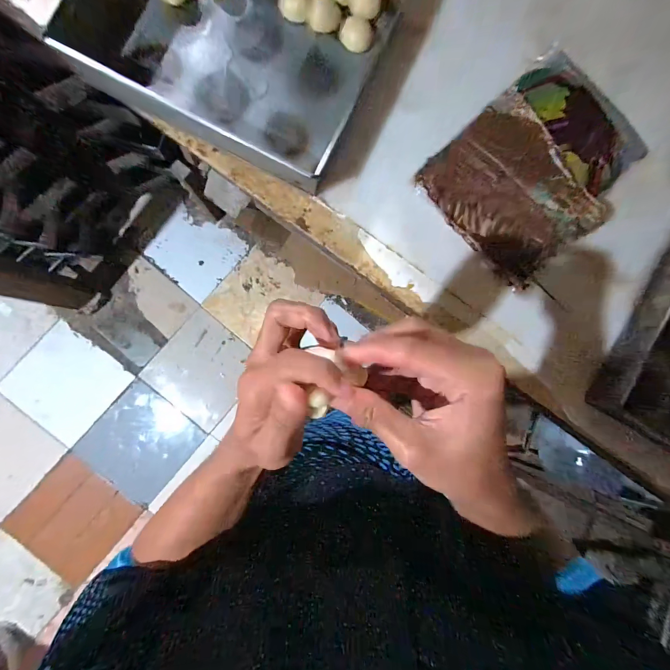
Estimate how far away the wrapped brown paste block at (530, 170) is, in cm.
52.6
